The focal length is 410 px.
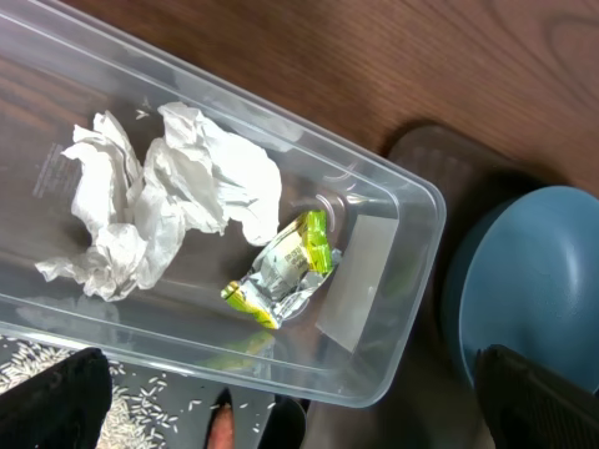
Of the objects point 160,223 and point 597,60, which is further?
point 597,60

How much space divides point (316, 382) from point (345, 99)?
0.677 ft

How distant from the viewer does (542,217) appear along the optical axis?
371 millimetres

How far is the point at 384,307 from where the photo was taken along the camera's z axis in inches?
9.73

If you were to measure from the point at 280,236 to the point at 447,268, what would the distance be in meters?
0.16

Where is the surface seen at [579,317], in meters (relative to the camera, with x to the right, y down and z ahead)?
(0.267, 0.089, 0.390)

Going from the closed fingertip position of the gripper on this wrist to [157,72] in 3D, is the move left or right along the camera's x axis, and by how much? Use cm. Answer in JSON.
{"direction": "left", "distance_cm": 6.3}

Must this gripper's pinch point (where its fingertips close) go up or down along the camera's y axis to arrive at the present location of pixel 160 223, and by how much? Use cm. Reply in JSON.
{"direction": "up", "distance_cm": 3.4}

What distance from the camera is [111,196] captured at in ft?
0.72

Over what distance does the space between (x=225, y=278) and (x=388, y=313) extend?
0.377 ft

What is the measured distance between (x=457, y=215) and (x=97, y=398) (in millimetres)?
327

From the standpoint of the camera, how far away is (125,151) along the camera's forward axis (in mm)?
221

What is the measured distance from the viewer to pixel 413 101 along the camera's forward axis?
0.34 m

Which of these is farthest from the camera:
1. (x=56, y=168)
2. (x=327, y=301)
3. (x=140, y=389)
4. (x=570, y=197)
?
(x=570, y=197)

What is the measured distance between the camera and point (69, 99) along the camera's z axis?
0.25m

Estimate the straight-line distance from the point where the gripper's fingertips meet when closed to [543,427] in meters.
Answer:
0.05

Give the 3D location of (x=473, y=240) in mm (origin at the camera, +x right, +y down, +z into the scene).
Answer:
(135, 12, 318)

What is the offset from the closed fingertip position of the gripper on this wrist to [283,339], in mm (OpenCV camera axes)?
(-9, 53, 210)

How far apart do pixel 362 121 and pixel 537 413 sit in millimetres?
275

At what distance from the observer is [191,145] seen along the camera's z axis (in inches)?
8.39

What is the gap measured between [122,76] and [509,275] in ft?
1.18

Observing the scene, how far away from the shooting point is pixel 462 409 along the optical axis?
373 mm

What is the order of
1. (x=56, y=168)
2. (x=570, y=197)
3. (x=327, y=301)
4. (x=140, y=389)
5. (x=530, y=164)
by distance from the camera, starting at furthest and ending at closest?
(x=530, y=164), (x=570, y=197), (x=327, y=301), (x=140, y=389), (x=56, y=168)

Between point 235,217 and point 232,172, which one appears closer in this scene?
point 232,172

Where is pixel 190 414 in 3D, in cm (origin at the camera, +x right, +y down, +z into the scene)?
(-7.7, 13.4, 28.2)

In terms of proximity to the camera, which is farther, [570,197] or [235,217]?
[570,197]

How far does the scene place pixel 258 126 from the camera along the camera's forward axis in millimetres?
224
